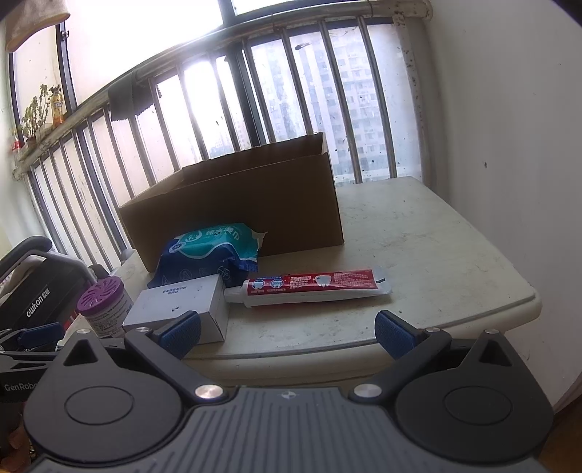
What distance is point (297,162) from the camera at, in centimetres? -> 27.2cm.
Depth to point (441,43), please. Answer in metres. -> 0.521m.
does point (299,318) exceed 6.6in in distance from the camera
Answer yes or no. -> Yes.
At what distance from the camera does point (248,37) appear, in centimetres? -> 62.4cm.
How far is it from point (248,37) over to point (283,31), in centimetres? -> 10.7cm.
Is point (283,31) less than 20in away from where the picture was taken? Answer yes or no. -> No.
